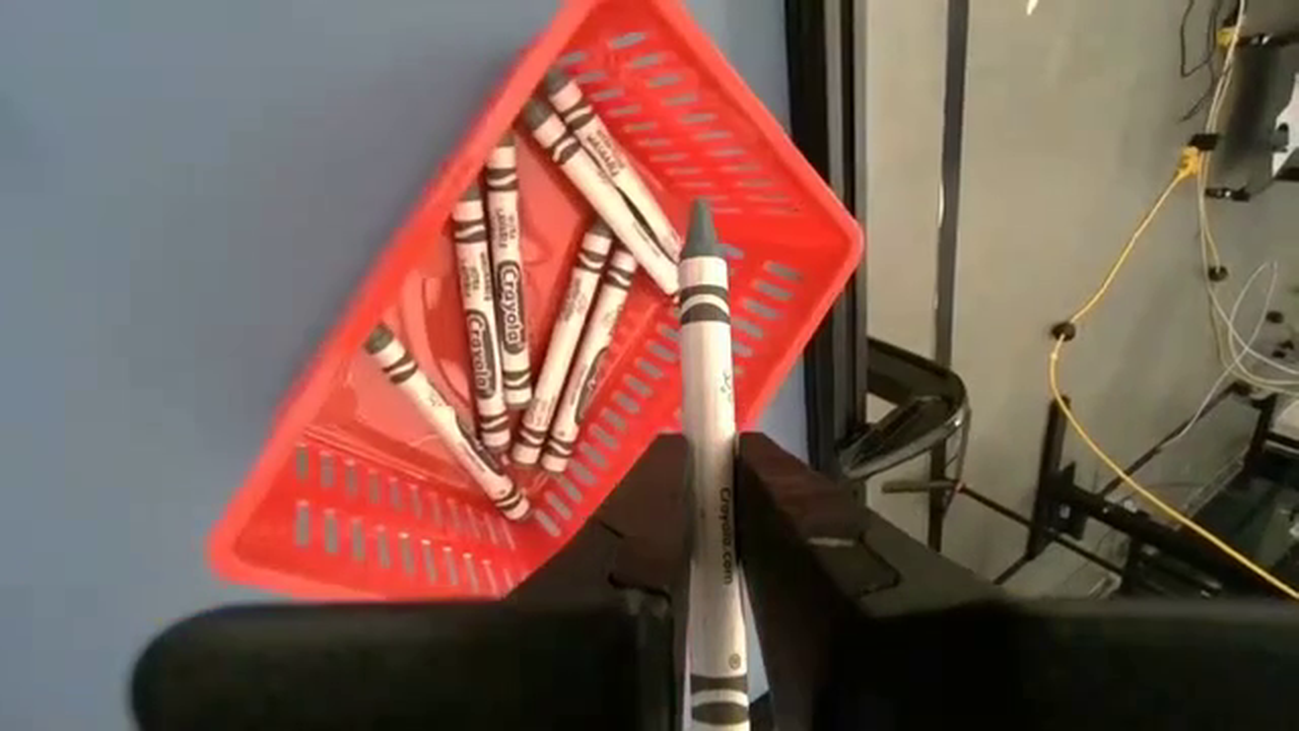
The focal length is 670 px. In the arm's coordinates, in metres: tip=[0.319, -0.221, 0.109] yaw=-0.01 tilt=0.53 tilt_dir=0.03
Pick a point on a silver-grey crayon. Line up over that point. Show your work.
Silver-grey crayon: at (707, 386)
Going straight down, the gripper lands at: (500, 319)
Offset right in the image ≈ -0.002 m
Offset up in the image ≈ 0.016 m, after correcting for the viewing angle (in raw pixels, the point is below the landing spot)
Image right, in the arm's axes = (cos(yaw), sin(yaw)) = (cos(-0.01), sin(-0.01)) = (1.000, -0.010)
Image up, in the arm's axes = (-sin(yaw), cos(yaw)) = (0.010, 1.000)
Move = offset right × image right + offset up × image up = -0.002 × (1.000, -0.010) + 0.016 × (0.010, 1.000) = (-0.002, 0.016) m
Goal = tip + move = (0.319, -0.221) + (-0.002, 0.016) = (0.317, -0.205) m
Distance to move = √((-0.002)² + 0.016²) = 0.016 m
Lined up to begin with (within 0.02 m)? 0.016 < 0.02, so yes
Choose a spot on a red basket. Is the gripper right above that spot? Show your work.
Red basket: at (325, 533)
Going straight down, the gripper lands at: (500, 319)
Offset right in the image ≈ -0.056 m
Offset up in the image ≈ -0.039 m
Image right, in the arm's axes = (cos(yaw), sin(yaw)) = (cos(-0.01), sin(-0.01)) = (1.000, -0.010)
Image up, in the arm's axes = (-sin(yaw), cos(yaw)) = (0.010, 1.000)
Move = offset right × image right + offset up × image up = -0.056 × (1.000, -0.010) + (-0.039) × (0.010, 1.000) = (-0.056, -0.038) m
Goal = tip + move = (0.319, -0.221) + (-0.056, -0.038) = (0.263, -0.259) m
Distance to move = √((-0.056)² + (-0.038)²) = 0.068 m
Lined up (within 0.02 m)? 0.068 ≥ 0.02, so no
